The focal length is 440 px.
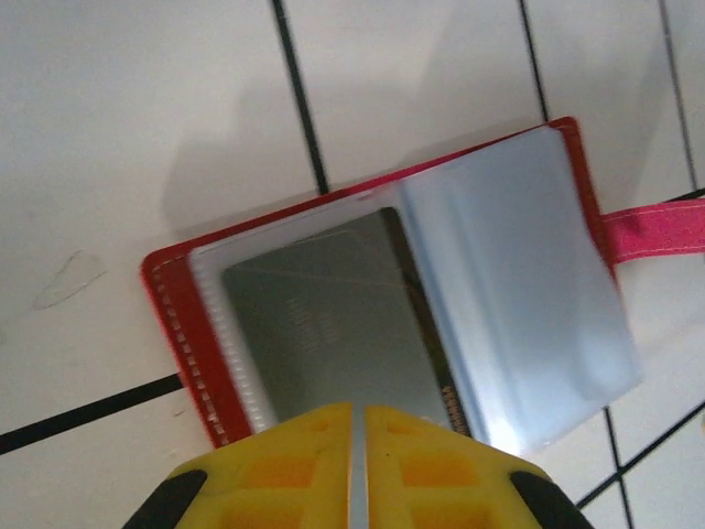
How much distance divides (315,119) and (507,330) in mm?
89

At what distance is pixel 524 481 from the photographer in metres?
0.062

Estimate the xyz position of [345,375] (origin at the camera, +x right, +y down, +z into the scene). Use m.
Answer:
(-0.001, 0.029, 0.115)

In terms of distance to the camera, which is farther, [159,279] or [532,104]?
[532,104]

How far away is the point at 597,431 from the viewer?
0.173 m

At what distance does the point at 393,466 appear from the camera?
0.218 feet

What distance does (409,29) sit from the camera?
0.138 m

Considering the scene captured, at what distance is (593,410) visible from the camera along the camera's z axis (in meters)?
0.157

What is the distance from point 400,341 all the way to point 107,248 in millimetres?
78

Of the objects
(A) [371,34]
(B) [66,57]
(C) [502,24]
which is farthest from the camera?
(C) [502,24]

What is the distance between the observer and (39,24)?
0.307ft

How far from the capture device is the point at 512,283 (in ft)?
0.473

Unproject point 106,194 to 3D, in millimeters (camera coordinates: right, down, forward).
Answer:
(-55, -16, 98)

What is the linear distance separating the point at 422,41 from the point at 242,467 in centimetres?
13.4

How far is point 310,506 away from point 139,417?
2.37 inches

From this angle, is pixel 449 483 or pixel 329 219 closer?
pixel 449 483

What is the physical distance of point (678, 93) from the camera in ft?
0.695
